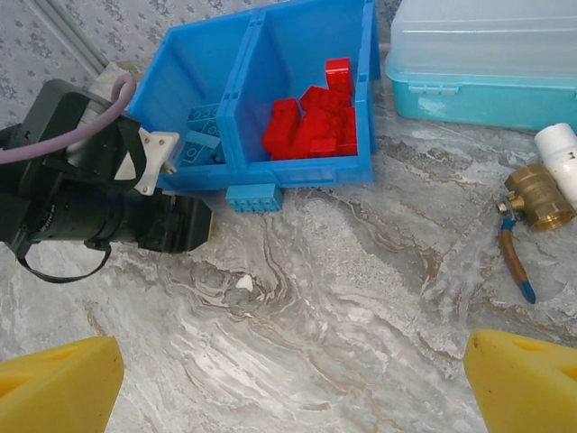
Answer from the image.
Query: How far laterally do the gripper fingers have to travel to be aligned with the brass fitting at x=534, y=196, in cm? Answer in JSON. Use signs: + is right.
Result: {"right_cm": 22.5}
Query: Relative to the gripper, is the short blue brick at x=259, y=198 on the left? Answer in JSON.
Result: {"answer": true}
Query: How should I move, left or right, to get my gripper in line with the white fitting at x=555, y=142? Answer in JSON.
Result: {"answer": "right"}
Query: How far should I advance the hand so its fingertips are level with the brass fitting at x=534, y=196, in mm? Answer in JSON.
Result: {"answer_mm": 228}
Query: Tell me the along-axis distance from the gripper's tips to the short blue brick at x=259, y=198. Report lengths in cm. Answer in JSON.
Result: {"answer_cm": 31.9}
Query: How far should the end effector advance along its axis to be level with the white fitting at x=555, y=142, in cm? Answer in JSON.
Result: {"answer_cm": 26.4}
